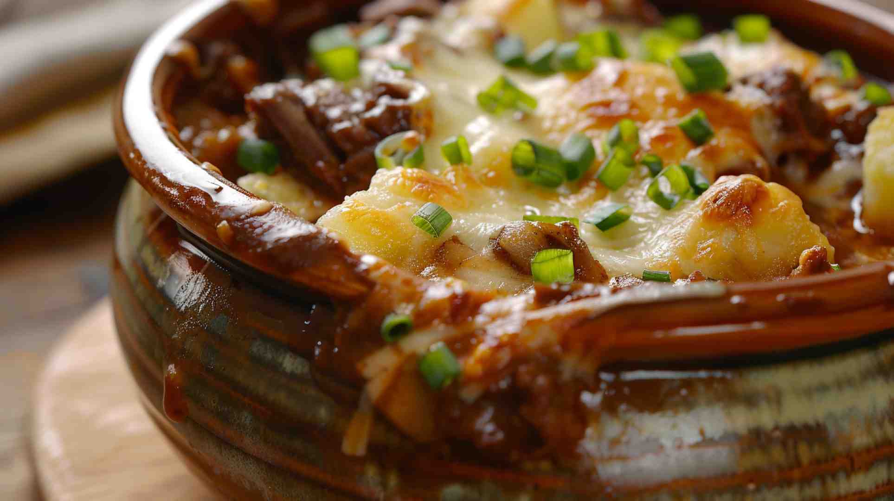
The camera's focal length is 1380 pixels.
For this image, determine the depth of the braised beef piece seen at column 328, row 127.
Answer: Approx. 27 cm
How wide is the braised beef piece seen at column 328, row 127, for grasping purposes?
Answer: Approx. 2 cm
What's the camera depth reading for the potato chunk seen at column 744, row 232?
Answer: Approx. 24 cm
